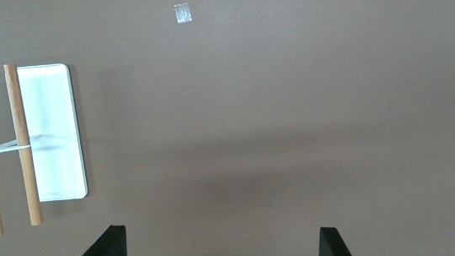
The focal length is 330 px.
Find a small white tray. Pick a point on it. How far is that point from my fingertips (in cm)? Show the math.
Where the fingertips would meet: at (224, 232), depth ≈ 16.4 cm
Small white tray: at (46, 84), depth ≈ 56.2 cm
Forward = object depth − fingertip depth = 56.2 − 16.4 = 39.8 cm
Right of the fingertips ≈ -33.4 cm
Down from the fingertips ≈ -10.6 cm
Distance = √(forward² + right² + down²) = √(39.8² + (-33.4)² + (-10.6)²) = 53.0 cm
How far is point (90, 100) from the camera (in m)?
0.569
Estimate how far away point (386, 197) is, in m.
0.592
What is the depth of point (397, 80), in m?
0.564
